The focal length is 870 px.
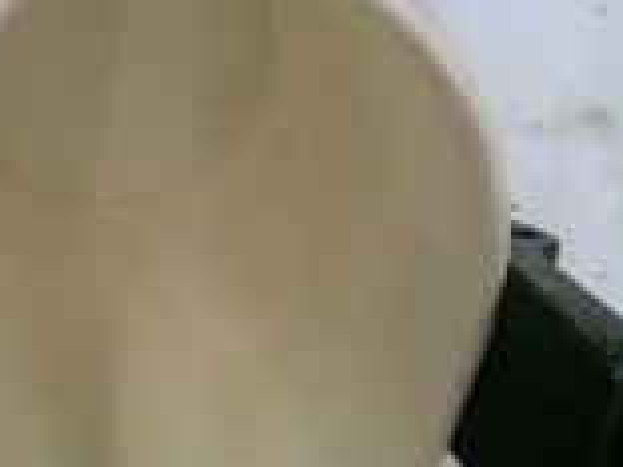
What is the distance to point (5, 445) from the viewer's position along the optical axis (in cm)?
9.4

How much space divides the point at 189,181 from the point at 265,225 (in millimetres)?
21

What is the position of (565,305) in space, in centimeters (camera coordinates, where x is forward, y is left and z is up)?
(8.9, -2.3, -0.7)

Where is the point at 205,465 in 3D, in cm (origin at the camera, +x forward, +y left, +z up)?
(10.9, 1.3, -3.0)

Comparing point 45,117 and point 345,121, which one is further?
point 45,117

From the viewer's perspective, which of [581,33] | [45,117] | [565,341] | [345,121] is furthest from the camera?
[581,33]

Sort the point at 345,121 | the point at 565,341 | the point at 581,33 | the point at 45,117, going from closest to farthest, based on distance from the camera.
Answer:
the point at 565,341 → the point at 345,121 → the point at 45,117 → the point at 581,33

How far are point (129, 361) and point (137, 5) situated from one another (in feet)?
0.168

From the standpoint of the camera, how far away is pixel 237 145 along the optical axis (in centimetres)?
14.5

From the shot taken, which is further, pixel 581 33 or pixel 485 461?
pixel 581 33

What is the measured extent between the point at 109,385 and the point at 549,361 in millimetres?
56

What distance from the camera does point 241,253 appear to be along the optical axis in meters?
0.134

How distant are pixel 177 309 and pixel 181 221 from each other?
0.019m

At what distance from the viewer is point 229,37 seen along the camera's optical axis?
133mm

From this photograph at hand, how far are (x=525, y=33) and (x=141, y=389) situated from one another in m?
0.203

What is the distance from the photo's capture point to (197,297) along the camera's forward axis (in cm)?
13.2

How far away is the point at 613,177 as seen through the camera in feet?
0.868

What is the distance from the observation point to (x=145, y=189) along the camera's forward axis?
148mm

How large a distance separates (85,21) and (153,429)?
0.060 meters

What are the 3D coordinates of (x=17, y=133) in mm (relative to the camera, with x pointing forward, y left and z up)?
(137, 47, 17)

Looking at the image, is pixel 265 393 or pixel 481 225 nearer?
pixel 481 225

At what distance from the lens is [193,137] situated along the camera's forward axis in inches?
5.68

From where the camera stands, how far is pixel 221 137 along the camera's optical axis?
145mm
